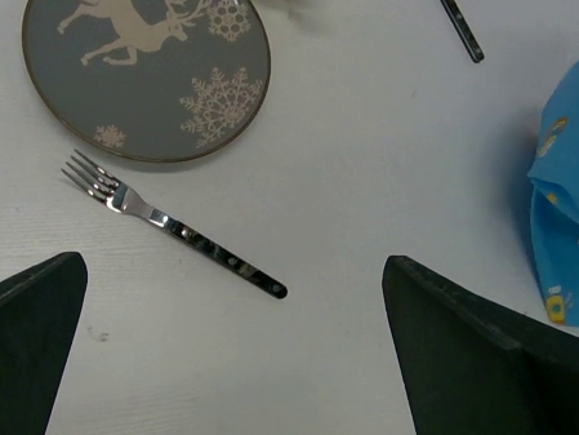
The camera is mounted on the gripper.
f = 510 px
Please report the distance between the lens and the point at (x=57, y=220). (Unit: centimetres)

38.5 centimetres from the camera.

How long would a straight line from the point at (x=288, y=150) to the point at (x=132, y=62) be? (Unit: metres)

Estimated: 0.160 metres.

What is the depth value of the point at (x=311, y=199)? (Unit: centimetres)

Around 47.4 centimetres.

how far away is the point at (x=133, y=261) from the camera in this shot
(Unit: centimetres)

Roughly 40.2 centimetres.

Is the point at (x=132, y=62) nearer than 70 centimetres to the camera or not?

Yes

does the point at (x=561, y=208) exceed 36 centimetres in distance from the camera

Yes

